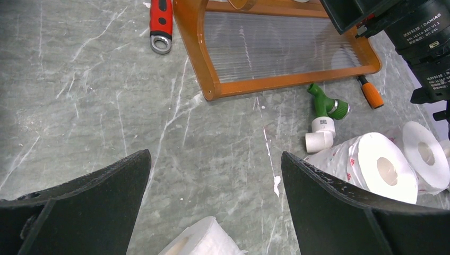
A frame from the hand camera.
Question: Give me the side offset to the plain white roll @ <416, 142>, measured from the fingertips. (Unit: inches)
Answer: Right 12.1 in.

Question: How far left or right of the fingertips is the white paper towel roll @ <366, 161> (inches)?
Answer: Right 7.3 in.

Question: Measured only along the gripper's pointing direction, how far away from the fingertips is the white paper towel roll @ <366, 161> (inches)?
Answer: 2.8 in.

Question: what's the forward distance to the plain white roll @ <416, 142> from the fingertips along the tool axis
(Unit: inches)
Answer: 5.2 in.

